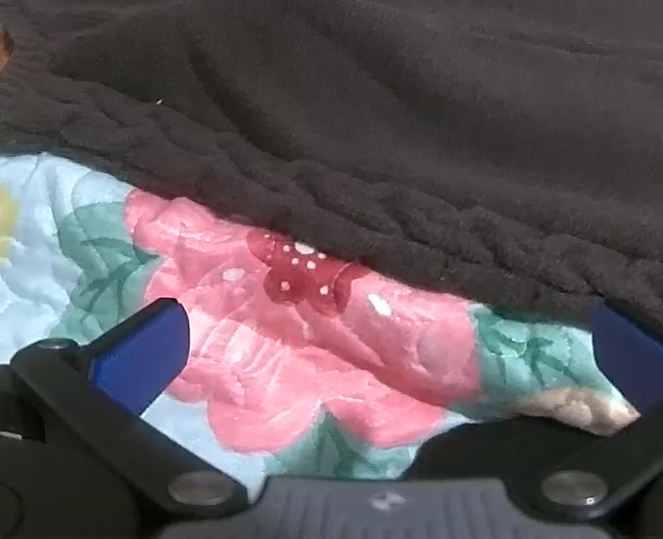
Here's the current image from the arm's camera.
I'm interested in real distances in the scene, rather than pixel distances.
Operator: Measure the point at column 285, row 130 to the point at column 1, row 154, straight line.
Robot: Looks like 13.3 cm.
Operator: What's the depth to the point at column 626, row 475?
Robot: Close to 6.5 cm.
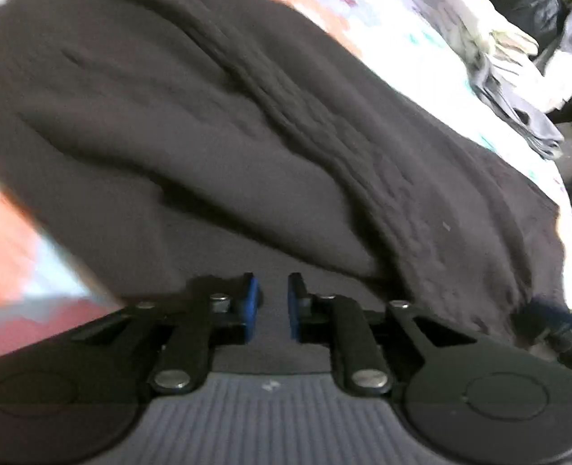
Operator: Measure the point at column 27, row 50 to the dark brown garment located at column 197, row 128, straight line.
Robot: Looks like 15.5 cm.
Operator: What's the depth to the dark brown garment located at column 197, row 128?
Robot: Close to 19.8 cm.
